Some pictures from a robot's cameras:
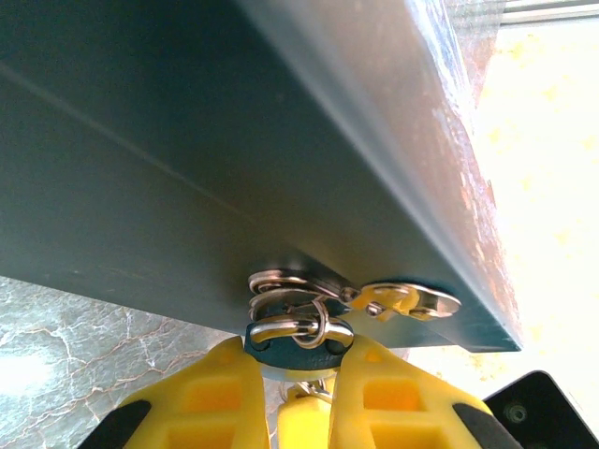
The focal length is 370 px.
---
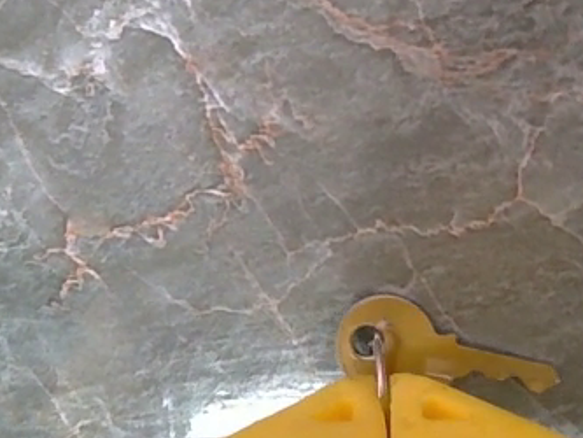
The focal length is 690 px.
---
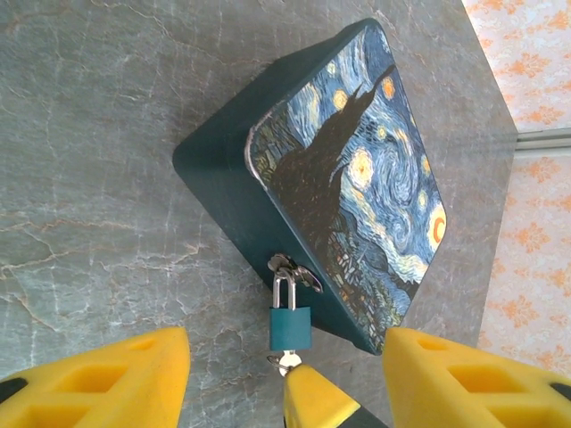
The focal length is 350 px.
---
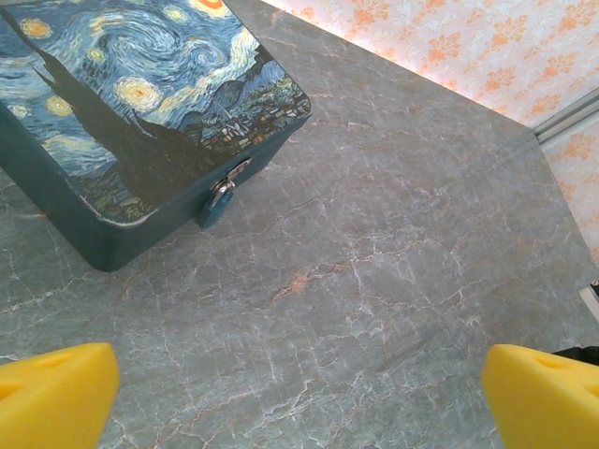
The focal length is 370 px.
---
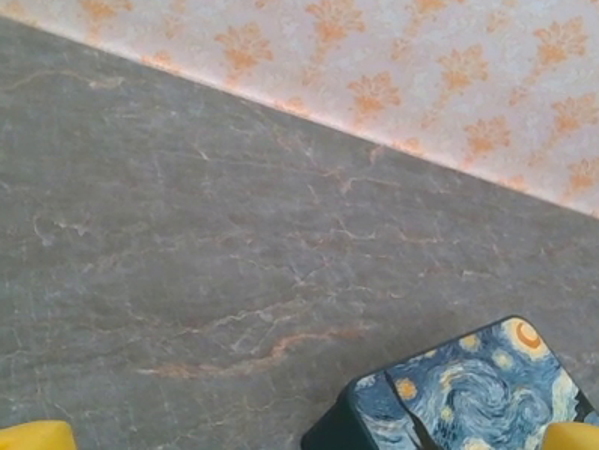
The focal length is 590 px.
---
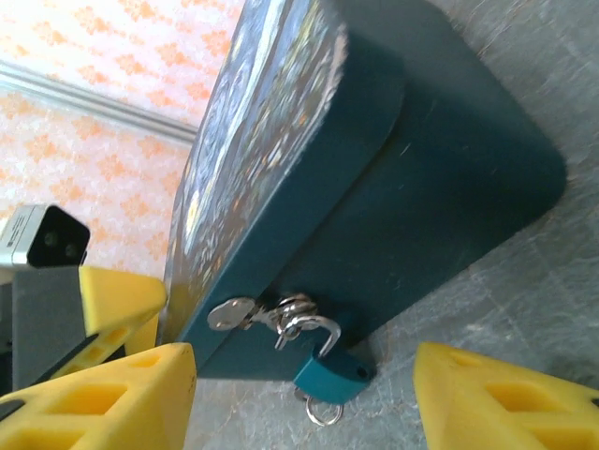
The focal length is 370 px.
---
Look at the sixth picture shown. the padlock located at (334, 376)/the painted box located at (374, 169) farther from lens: the padlock
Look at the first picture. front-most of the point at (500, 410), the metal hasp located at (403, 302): the metal hasp located at (403, 302)
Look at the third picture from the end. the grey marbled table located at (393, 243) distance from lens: 14.3 inches
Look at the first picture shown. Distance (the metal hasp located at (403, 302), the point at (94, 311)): 4.8 inches
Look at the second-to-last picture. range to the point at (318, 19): 22.3 inches
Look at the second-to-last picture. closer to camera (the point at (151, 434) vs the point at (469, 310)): the point at (151, 434)
